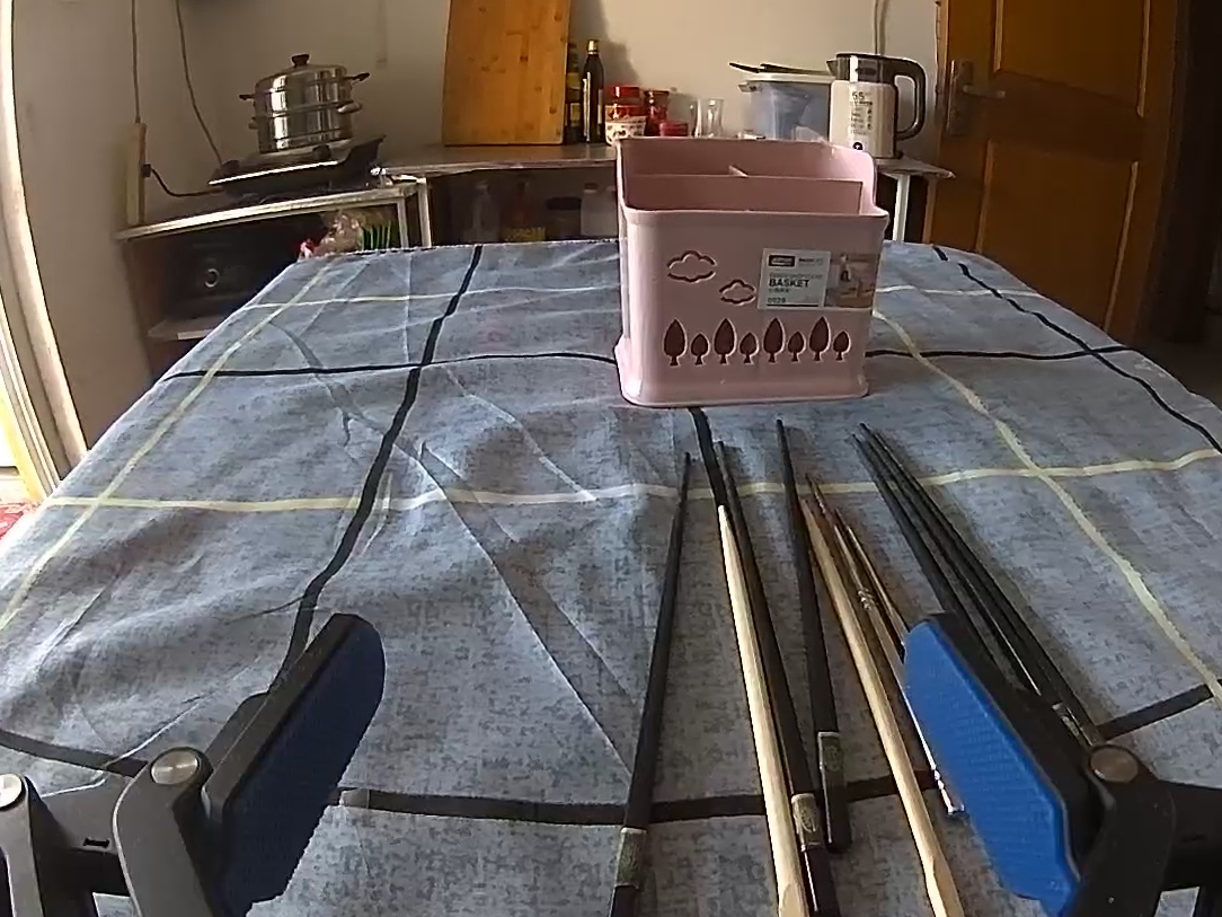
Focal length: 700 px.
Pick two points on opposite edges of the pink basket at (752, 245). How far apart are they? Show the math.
True size ~ 14.4 cm
Edge pixels: (620, 271), (876, 274)
Size in pixels = sqrt((876 - 620)**2 + (274 - 271)**2) = 256 px
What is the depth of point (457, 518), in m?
0.29
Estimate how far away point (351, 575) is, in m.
0.25
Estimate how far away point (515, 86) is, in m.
1.54
